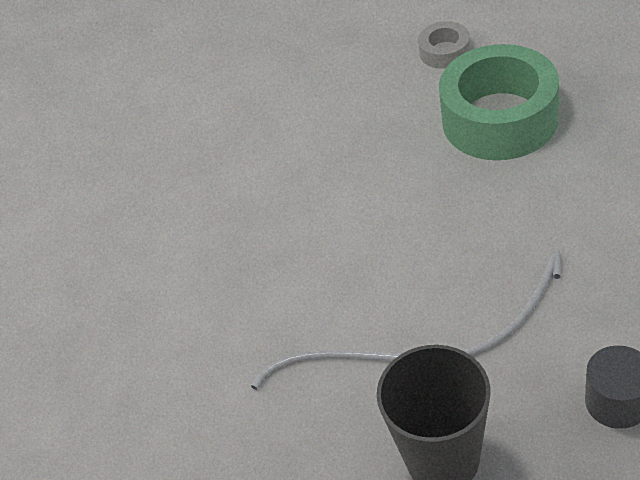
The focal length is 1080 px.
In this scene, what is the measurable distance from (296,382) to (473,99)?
36.2cm

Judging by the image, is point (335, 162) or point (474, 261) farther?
point (335, 162)

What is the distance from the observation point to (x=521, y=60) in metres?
1.04

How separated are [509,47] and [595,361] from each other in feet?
1.21

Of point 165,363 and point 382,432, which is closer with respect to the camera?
point 382,432

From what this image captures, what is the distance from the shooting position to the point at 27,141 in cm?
114.8

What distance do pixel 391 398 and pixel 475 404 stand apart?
6.3cm

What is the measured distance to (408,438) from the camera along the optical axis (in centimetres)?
73.4

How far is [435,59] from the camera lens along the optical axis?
111.2 cm

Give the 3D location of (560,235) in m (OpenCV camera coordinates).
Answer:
(0.212, -0.004, 0.950)

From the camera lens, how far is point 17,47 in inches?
49.66

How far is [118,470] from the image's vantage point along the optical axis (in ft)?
2.83

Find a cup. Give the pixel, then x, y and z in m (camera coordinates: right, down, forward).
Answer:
(436,408), at (0.089, 0.129, 0.822)

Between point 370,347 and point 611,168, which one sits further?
point 611,168

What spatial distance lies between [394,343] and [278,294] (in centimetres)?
11.9

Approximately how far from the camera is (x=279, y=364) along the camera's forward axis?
0.90 m

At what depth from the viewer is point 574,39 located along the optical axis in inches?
43.94

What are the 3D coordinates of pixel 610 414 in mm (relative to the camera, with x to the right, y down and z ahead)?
(218, 131, 806)
